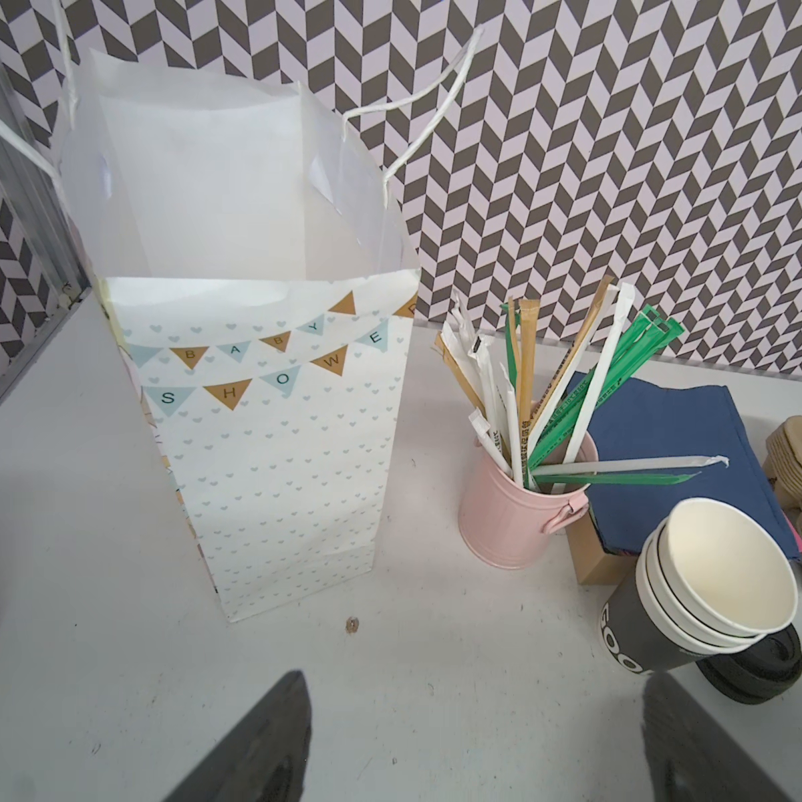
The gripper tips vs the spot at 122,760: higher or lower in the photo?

higher

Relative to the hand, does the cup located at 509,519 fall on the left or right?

right

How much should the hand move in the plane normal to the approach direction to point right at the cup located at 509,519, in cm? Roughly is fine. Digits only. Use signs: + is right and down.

4, 13

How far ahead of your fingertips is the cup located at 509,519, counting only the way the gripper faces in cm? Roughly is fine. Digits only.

23

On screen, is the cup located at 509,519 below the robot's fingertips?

no

